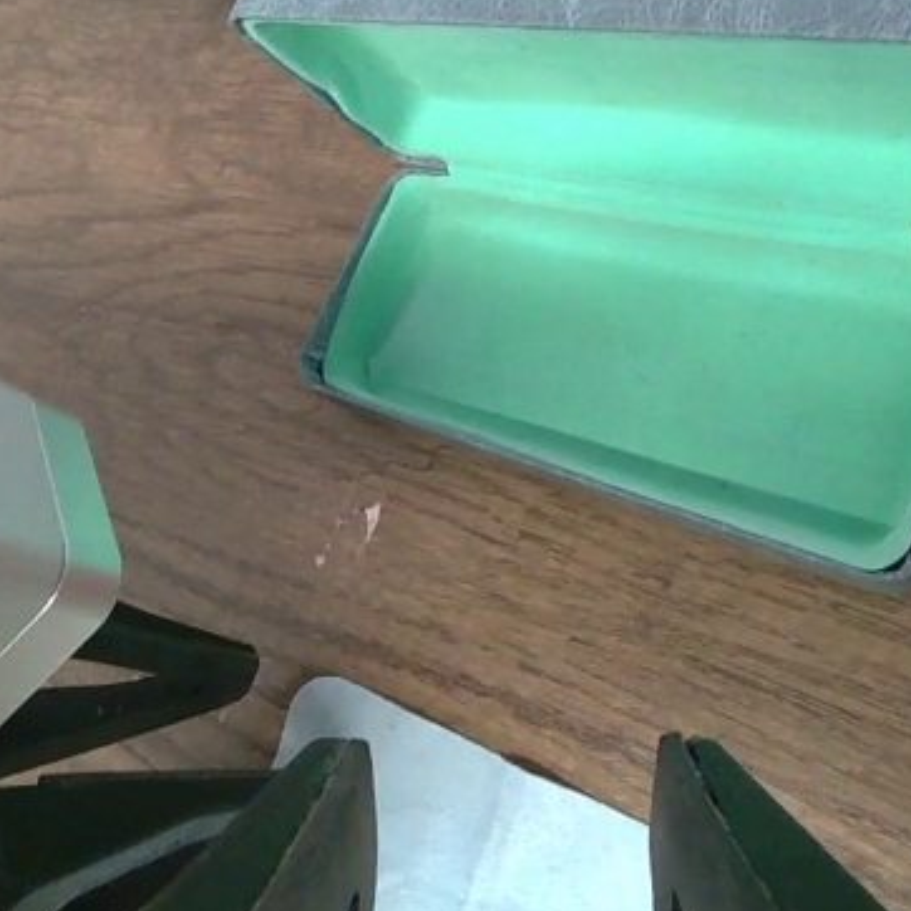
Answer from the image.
Prompt: Determine the left-right offset of the case from the fingertips. Reply in plain English.
Response: It's 1.6 inches right.

Prompt: would 9 inches of forward travel leave the gripper short of the case
Response: Nope.

Prompt: For the case, give the up-or-down offset from the gripper's boresight in the wrist image. Reply in plain English.
Response: Nudge it 0.5 inches up.

